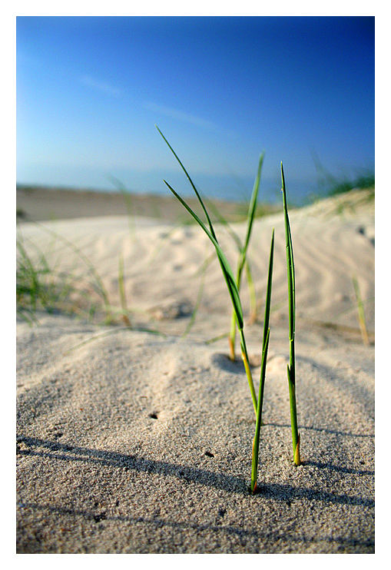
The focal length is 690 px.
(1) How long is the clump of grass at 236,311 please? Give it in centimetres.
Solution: about 24.2 centimetres
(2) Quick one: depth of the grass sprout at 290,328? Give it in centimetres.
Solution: about 44.2 centimetres
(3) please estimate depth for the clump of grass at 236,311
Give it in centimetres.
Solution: about 44.7 centimetres
